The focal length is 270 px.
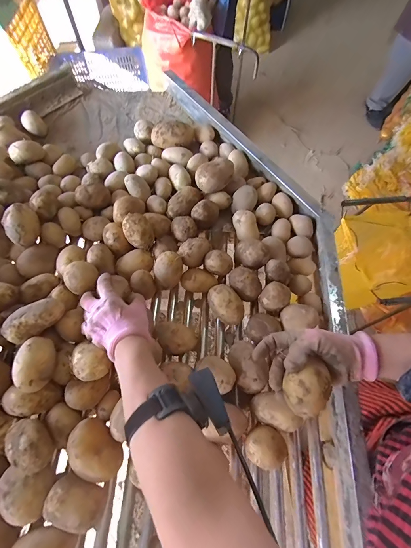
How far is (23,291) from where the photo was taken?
0.463 metres

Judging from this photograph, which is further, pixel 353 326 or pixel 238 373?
pixel 353 326

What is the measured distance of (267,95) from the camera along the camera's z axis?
2002mm

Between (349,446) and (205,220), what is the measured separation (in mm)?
426

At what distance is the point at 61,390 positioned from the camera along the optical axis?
0.425 meters

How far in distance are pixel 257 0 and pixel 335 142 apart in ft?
3.370

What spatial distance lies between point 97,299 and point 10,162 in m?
0.422

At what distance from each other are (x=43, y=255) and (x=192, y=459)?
0.436 m

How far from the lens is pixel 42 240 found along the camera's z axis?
1.709 feet

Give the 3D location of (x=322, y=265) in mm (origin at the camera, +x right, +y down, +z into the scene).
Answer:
(217, -15, 504)

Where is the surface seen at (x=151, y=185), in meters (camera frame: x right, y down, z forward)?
(-0.117, -0.194, 0.595)

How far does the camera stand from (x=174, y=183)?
587 millimetres

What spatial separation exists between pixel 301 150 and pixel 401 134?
1.862ft

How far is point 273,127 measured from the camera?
1.641 meters

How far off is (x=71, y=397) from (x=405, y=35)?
6.835 feet

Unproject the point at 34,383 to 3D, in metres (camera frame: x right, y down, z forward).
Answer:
(-0.238, 0.152, 0.377)

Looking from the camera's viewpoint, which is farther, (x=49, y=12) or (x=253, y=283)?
(x=49, y=12)

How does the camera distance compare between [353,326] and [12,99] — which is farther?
[353,326]

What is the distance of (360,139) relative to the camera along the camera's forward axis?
168.3 cm

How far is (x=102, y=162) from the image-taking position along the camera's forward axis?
0.590m

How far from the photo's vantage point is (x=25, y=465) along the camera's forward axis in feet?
1.143

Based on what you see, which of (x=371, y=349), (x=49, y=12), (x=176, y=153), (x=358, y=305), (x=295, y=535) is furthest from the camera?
(x=49, y=12)

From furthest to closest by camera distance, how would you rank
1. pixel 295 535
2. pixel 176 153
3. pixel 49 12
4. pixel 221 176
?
pixel 49 12 > pixel 176 153 > pixel 221 176 > pixel 295 535
